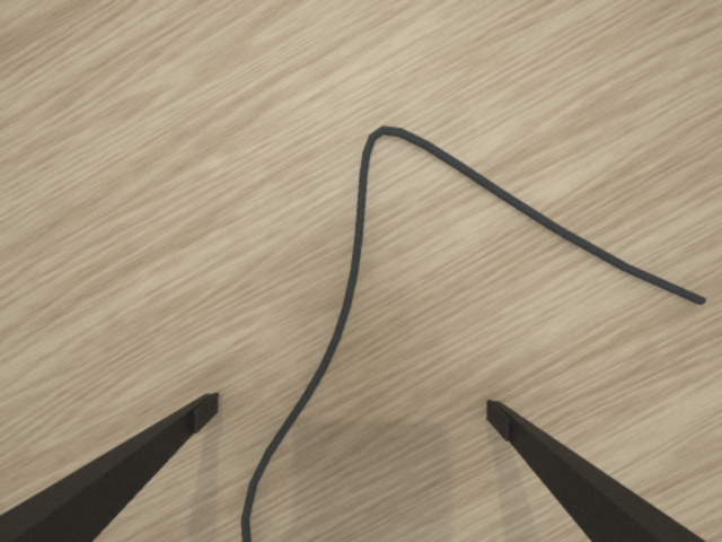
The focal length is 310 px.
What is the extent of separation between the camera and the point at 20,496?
0.420 feet

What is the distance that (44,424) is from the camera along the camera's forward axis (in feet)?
0.418

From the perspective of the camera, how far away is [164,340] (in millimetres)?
126

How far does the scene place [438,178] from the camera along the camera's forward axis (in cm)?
12.3

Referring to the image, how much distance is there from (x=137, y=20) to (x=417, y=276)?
150mm

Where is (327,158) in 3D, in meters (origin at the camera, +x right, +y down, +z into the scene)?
(-0.013, -0.045, 0.123)

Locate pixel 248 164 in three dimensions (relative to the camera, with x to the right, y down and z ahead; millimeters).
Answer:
(-45, -42, 124)

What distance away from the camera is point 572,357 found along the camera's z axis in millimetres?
124

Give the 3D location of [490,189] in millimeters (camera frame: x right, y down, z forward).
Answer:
(50, -32, 120)

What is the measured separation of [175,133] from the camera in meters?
0.124

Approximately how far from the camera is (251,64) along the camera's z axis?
4.83 inches

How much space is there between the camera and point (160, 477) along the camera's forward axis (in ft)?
0.418

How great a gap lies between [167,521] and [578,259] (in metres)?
0.198

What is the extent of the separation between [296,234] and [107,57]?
102 mm

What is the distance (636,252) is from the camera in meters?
0.123
